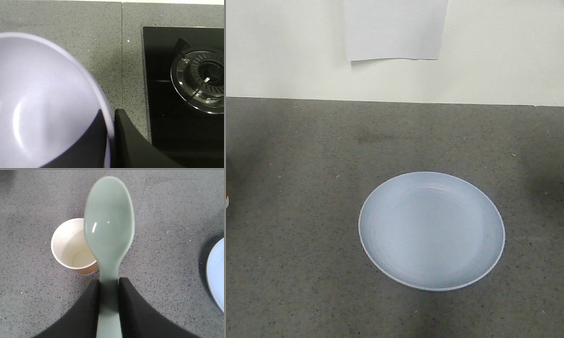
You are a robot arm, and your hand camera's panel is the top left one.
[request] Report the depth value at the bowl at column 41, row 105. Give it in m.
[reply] 0.156
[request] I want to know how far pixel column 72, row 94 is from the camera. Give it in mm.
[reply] 145
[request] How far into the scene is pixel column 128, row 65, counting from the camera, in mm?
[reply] 452
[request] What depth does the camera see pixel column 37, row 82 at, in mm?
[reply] 154
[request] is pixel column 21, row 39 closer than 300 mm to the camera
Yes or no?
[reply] yes
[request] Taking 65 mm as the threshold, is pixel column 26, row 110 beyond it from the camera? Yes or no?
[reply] yes
